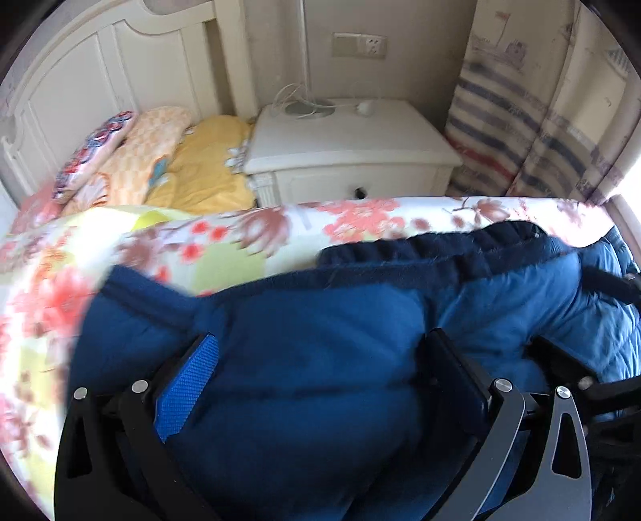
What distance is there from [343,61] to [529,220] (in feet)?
2.43

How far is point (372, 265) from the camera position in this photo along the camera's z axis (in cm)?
11.8

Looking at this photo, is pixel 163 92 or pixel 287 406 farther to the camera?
pixel 163 92

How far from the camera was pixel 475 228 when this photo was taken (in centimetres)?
18.1

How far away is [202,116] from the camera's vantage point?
0.67 metres

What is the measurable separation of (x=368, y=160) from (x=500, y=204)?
0.36 m

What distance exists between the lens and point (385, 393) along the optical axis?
0.09m

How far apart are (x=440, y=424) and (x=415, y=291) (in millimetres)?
62

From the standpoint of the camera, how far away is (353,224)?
0.18 metres

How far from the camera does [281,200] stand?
0.58 m

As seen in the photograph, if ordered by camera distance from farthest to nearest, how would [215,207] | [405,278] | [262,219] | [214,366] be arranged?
1. [215,207]
2. [262,219]
3. [405,278]
4. [214,366]

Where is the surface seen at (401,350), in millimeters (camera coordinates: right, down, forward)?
(32, 36, 94)

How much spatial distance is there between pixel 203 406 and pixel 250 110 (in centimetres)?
83.9

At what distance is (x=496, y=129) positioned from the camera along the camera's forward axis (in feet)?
1.51

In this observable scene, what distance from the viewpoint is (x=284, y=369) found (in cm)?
8.7

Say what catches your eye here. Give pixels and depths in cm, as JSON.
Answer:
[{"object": "nightstand", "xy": [349, 160], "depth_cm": 50.6}, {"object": "floral bedspread", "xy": [224, 241], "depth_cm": 18.1}]

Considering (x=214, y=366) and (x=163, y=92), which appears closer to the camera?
(x=214, y=366)

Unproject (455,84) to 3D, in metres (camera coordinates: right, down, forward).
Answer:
(0.493, -0.665, 0.635)
